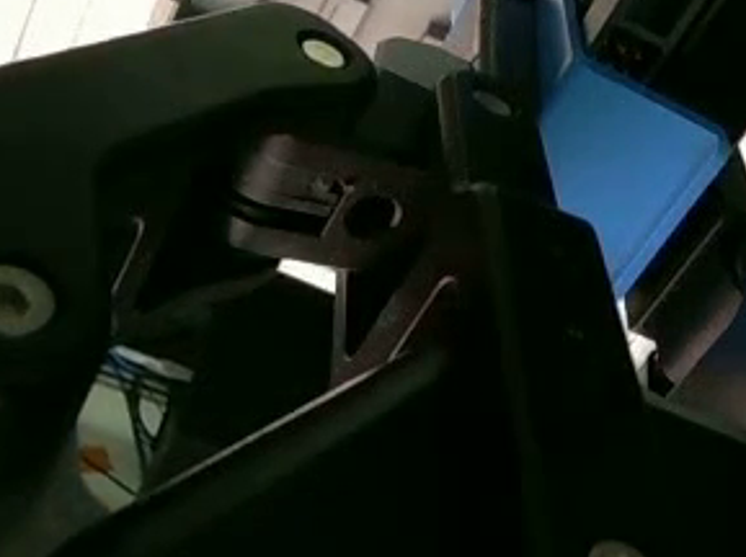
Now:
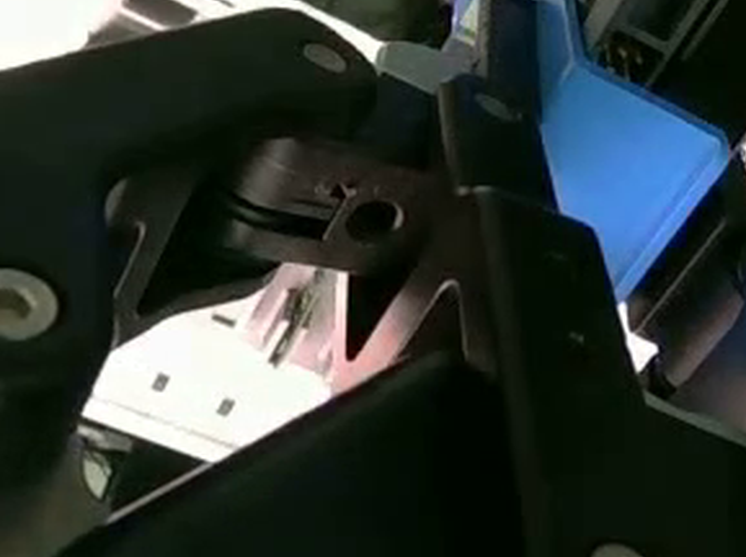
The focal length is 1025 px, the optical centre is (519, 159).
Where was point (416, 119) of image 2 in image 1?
on the gripper
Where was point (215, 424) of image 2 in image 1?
hidden
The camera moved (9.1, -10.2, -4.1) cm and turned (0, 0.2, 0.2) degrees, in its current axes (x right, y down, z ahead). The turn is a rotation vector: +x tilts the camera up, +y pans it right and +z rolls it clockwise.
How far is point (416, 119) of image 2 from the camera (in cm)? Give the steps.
Same point in image 1: it moves with the camera, so can't triangulate
Estimated depth ≈ 11.7 cm
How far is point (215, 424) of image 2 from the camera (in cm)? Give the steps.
Same point in image 1: hidden, so can't triangulate
Estimated depth ≈ 60.3 cm
